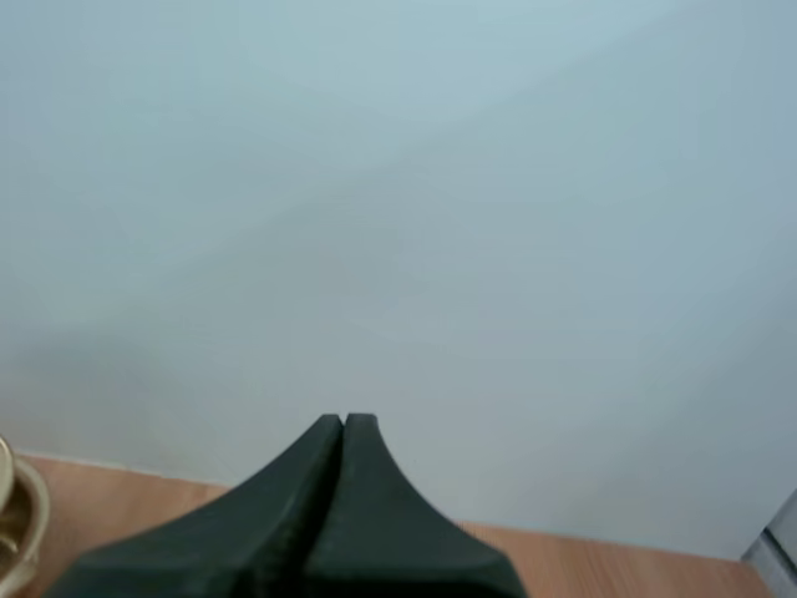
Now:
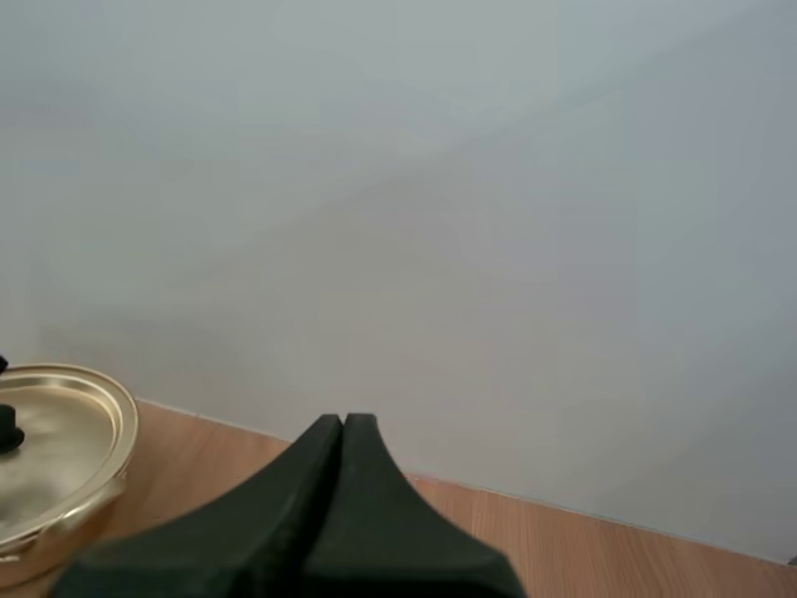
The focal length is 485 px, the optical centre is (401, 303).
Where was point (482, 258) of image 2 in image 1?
[413, 286]
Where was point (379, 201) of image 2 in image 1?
[298, 234]
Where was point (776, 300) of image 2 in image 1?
[705, 308]
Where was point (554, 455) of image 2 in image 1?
[507, 477]
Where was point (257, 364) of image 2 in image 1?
[186, 411]
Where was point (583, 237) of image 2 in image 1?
[513, 258]
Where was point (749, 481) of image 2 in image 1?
[696, 484]
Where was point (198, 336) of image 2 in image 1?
[119, 388]
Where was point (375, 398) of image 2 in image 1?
hidden
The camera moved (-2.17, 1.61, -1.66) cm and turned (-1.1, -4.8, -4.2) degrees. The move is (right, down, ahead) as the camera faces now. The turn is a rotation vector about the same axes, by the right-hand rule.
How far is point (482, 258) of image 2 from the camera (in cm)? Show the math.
Same point in image 1: (413, 286)
Lens distortion: small
Without the rotation = (413, 286) rotated by (1.1, 4.8, 4.2) degrees = (455, 279)
Disparity in x = 455 - 482 = -27 px
Pixels from centre = 455 - 401 = 54 px
Depth = (focal length · move right - pixels from centre · move ahead) / disparity = (485 · (-2.17) - 54 · (-1.66)) / (-27) = (-1052.45 - (-89.64)) / (-27) = -962.81 / (-27) = 35.7 cm
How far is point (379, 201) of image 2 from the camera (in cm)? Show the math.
Same point in image 1: (298, 234)
Lens distortion: small
Without the rotation = (298, 234) rotated by (1.1, 4.8, 4.2) degrees = (345, 220)
Disparity in x = 345 - 379 = -34 px
Pixels from centre = 345 - 401 = -56 px
Depth = (focal length · move right - pixels from centre · move ahead) / disparity = (485 · (-2.17) - (-56) · (-1.66)) / (-34) = (-1052.45 - 92.96) / (-34) = -1145.41 / (-34) = 33.7 cm
